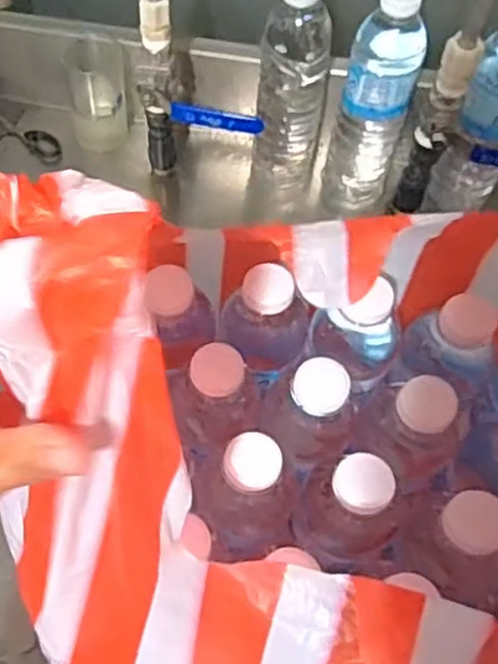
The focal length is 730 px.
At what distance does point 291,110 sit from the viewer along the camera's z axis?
0.697 metres

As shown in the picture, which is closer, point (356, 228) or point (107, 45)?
point (356, 228)

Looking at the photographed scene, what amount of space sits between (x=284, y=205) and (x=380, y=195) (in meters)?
0.098

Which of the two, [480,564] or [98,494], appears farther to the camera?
[480,564]

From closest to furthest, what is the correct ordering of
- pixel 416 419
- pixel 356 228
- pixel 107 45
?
pixel 356 228 → pixel 416 419 → pixel 107 45

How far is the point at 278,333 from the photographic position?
475 mm

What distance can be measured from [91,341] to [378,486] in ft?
0.743

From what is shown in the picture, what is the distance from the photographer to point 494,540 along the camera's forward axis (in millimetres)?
386

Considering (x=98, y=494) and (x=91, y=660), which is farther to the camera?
(x=91, y=660)

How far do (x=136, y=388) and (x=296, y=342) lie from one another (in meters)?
0.244

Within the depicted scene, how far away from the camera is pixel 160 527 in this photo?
11.33 inches

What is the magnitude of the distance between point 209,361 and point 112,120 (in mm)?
424

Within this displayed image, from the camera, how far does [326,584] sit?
0.311 m

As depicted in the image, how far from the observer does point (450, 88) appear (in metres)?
0.606

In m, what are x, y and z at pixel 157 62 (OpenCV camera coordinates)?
(-0.083, -0.238, 0.637)

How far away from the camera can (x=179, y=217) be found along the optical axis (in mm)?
819

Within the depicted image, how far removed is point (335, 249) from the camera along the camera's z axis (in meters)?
0.380

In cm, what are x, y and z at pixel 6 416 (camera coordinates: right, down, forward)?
(-8.8, 3.1, 25.2)

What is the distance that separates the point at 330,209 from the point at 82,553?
545 millimetres

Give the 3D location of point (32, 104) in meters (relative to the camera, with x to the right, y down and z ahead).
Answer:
(-0.254, -0.266, 0.820)

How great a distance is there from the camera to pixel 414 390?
424mm

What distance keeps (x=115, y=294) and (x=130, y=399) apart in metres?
0.057

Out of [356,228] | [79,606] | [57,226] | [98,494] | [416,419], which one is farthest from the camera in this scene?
[416,419]
